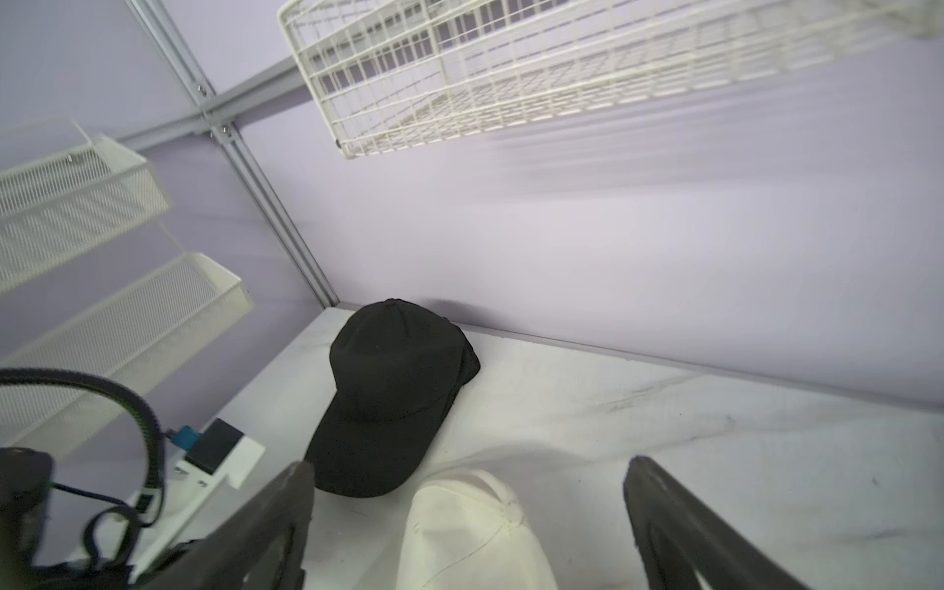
<question>Is the black cap's width under 4.6 in? Format: JSON</question>
<answer>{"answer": false}</answer>
<question>Let me know the depth of the black cap. (Unit: inches) A rough figure will do. Format: JSON</question>
<answer>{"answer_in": 15}</answer>
